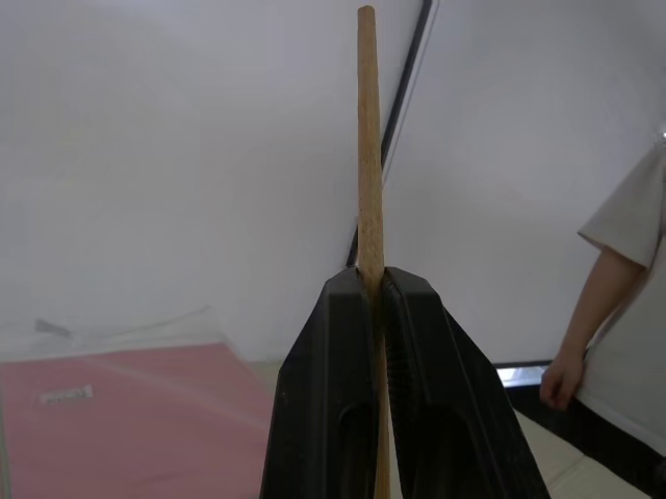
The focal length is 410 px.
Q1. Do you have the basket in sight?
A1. no

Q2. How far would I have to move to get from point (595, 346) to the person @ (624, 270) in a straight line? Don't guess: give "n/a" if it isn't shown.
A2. about 6.2 inches

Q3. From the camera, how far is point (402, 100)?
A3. about 29.1 inches

